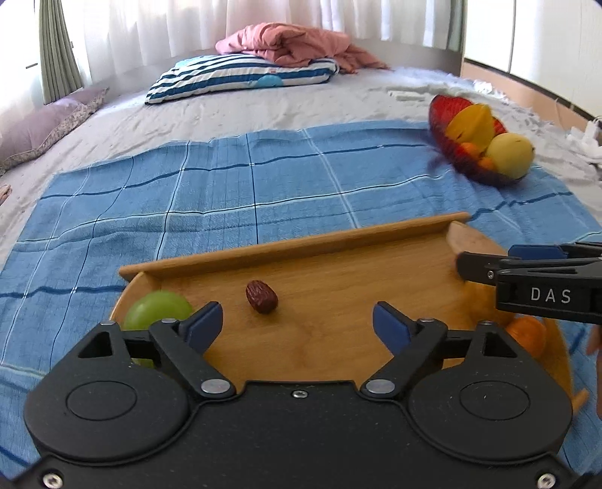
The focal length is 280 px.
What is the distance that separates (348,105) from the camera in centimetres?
67.7

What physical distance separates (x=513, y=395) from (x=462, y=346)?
0.118 ft

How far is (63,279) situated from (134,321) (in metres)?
0.196

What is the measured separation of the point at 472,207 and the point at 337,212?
0.606 feet

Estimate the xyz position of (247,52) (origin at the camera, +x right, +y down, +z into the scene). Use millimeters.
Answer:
(-204, -705, 898)

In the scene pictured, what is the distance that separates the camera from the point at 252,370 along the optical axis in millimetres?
186

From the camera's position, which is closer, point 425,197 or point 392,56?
point 425,197

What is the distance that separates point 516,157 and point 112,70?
173.0cm

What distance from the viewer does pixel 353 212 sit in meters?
0.329

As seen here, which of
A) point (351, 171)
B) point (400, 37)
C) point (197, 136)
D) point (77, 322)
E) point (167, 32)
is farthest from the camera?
point (400, 37)

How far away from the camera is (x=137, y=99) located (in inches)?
38.69

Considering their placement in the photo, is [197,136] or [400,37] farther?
[400,37]

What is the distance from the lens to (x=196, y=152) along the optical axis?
1.433 feet

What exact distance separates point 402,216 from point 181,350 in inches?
11.86

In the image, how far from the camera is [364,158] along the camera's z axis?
420mm

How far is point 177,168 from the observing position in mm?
402

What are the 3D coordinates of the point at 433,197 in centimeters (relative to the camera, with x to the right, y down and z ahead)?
(17.8, -5.2, 34.5)

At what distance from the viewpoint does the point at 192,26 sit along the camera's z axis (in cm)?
105.1

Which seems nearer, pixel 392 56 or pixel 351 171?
pixel 351 171

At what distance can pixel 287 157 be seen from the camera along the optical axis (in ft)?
1.385

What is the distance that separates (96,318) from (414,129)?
0.587 metres

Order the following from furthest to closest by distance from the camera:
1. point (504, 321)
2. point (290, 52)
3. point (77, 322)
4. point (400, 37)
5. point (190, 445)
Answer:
point (400, 37) → point (290, 52) → point (77, 322) → point (504, 321) → point (190, 445)

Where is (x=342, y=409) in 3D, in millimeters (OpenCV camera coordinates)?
(9, 38, 53)
